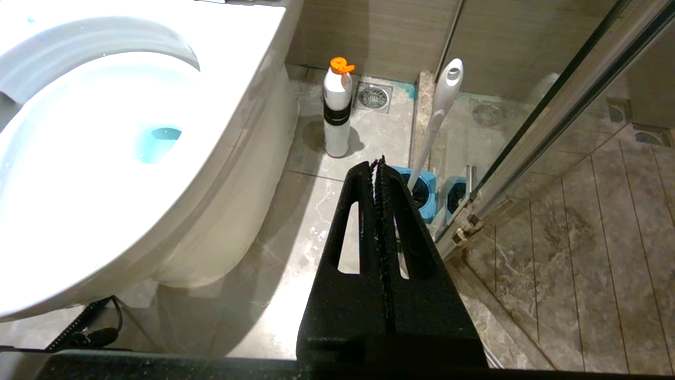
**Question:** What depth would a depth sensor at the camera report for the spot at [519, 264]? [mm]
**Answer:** 737 millimeters

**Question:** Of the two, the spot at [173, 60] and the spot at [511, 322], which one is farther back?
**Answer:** The spot at [511, 322]

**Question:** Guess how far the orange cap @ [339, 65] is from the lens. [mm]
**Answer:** 645 millimeters

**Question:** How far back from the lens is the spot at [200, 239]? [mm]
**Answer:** 588 millimeters

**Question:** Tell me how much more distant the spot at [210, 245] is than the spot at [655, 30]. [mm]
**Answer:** 433 millimeters

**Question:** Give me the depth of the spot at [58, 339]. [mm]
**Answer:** 589 millimeters

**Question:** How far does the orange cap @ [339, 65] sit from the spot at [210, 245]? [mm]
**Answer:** 416 millimeters

